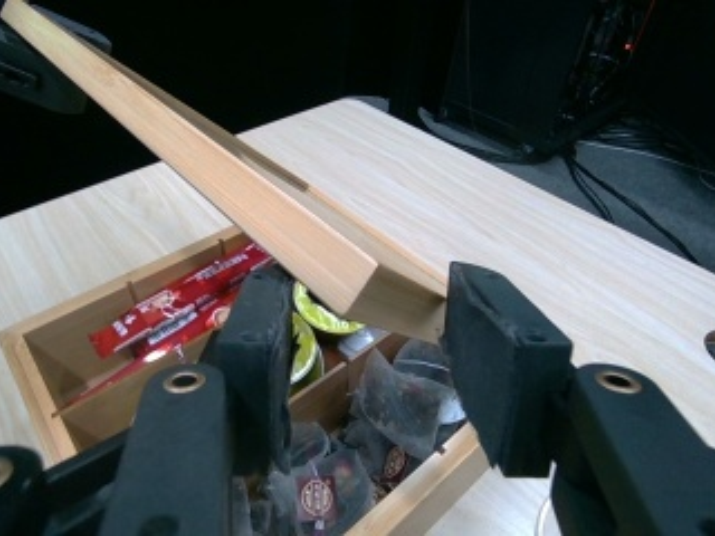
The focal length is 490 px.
Pixel (x=684, y=77) further away than pixel (x=177, y=208)?
=> yes
the camera and pixel (x=517, y=483) less than 50 cm apart?
=> yes
For the log: distance between pixel (x=684, y=77) and pixel (x=535, y=385) in cm?
=> approximately 206 cm
